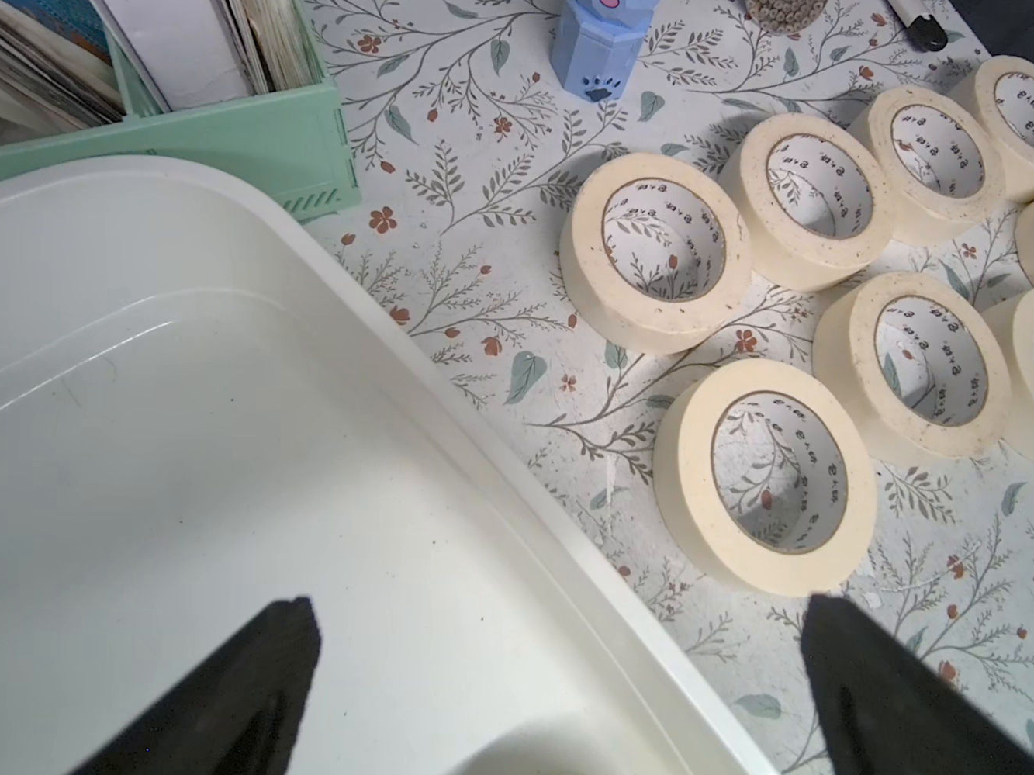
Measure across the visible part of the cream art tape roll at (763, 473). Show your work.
Physical span ≈ 12.0 cm
Edge pixels: (672, 534), (858, 434)
Span in the image = √((858 - 672)² + (534 - 434)²) = 211 px
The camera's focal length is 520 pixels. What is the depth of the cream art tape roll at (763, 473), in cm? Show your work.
Distance = focal length × physical span / span in the image = 520 × 12.0 / 211 = 29.6 cm
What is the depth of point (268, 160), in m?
0.260
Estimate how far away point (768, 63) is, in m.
0.442
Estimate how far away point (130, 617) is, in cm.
23.0
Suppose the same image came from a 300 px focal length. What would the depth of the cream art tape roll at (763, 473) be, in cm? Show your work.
Distance = focal length × physical span / span in the image = 300 × 12.0 / 211 = 17.1 cm
